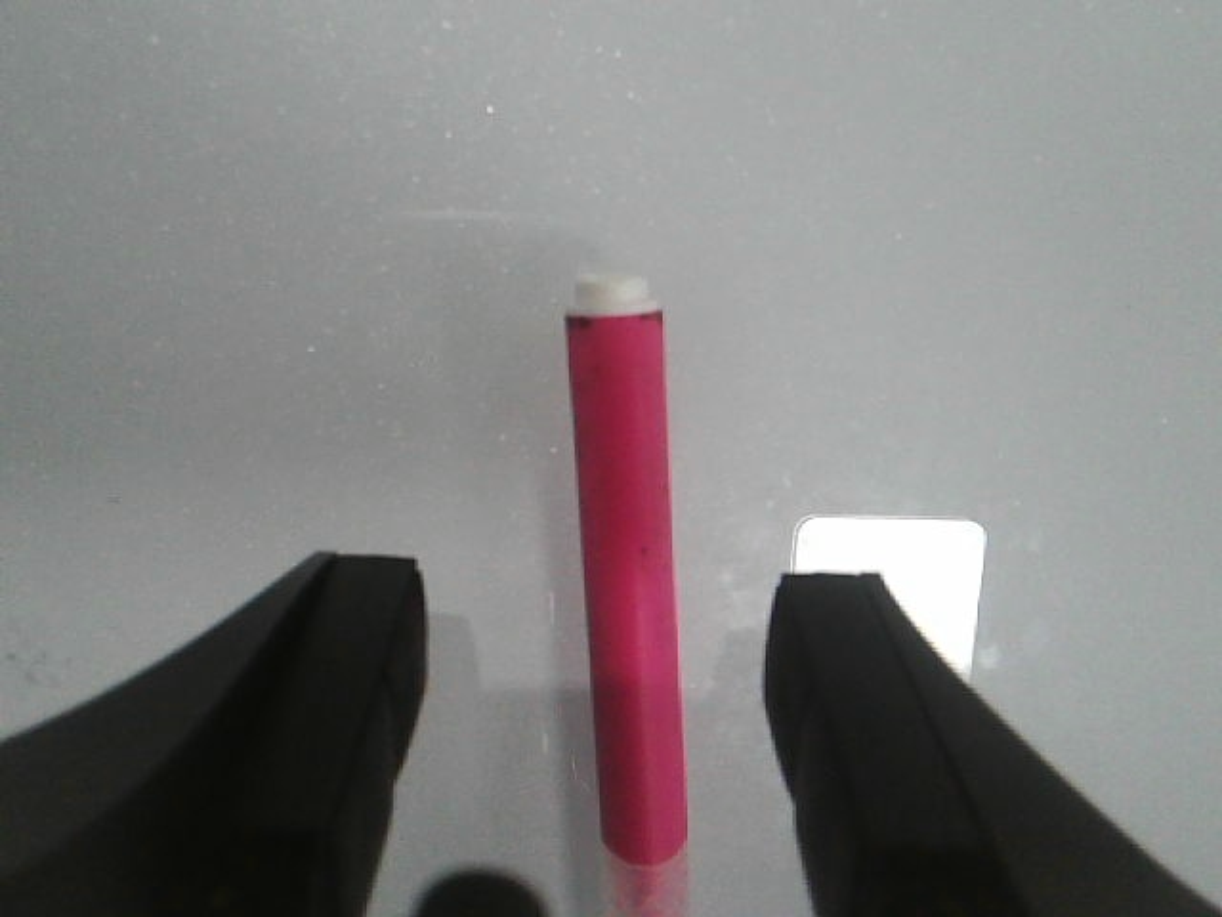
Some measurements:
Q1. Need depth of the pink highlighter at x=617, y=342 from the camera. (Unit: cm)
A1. 14.1 cm

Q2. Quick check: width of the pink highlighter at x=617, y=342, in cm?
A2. 1.4 cm

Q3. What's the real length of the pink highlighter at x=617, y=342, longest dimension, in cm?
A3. 9.8 cm

